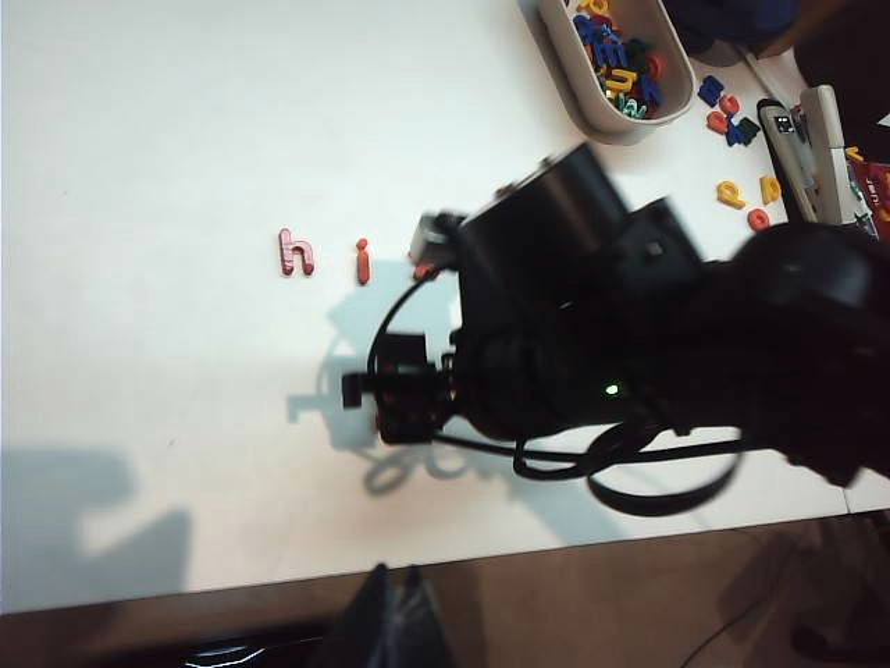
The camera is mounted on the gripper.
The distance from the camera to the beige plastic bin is 59cm.
